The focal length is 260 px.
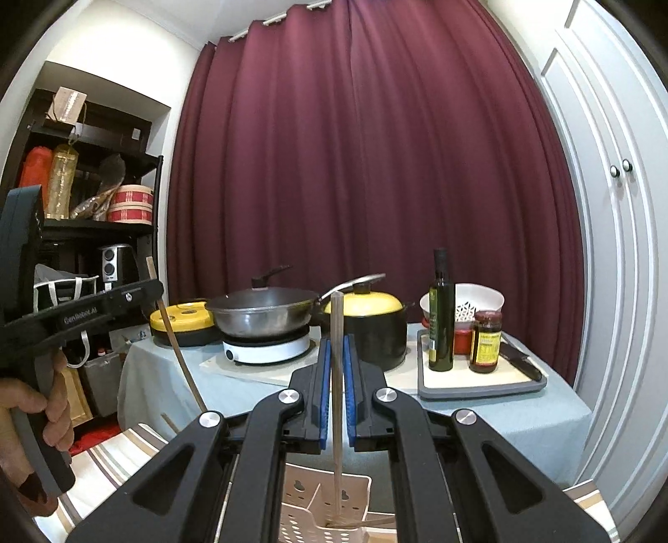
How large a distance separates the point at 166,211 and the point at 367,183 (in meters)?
0.981

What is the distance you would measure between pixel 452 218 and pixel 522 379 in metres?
0.597

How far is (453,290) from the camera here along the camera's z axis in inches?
19.49

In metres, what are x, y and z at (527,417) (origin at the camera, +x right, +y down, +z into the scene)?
(0.349, 0.249, 0.323)

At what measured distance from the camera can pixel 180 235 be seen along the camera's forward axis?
105.2cm

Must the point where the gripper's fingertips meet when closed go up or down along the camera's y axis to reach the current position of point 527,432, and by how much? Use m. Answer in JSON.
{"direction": "down", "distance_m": 0.232}

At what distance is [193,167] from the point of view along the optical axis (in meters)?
1.048

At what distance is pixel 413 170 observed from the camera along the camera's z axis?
0.811 metres

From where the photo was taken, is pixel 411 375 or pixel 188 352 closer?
pixel 411 375

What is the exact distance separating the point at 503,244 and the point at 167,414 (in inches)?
47.13

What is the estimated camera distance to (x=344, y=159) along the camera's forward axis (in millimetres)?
930

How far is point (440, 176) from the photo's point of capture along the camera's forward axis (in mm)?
802

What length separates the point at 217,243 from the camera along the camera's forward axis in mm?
1080

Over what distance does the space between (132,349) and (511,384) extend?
3.501 feet

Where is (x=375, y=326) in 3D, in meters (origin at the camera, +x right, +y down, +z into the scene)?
(0.081, 0.096, 0.546)

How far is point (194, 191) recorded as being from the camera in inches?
41.35

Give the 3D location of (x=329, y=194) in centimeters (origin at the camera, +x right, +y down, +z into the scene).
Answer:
(-3.3, -33.9, 95.0)

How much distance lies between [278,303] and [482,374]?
488mm

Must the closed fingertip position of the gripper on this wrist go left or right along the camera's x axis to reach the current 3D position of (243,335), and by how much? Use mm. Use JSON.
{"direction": "left", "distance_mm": 233}

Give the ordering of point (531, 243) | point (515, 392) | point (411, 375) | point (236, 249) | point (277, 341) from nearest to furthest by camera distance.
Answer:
point (515, 392) → point (411, 375) → point (277, 341) → point (531, 243) → point (236, 249)

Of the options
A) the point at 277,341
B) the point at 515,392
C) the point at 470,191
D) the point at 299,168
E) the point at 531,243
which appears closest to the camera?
the point at 515,392

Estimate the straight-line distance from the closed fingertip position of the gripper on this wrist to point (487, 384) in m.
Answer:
0.441

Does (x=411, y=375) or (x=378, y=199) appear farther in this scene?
(x=378, y=199)

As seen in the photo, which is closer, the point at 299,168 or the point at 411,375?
the point at 411,375

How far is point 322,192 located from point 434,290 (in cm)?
62.9

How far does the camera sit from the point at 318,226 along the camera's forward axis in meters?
0.964

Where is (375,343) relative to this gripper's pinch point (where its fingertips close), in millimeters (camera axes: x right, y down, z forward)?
(84, 100, 424)
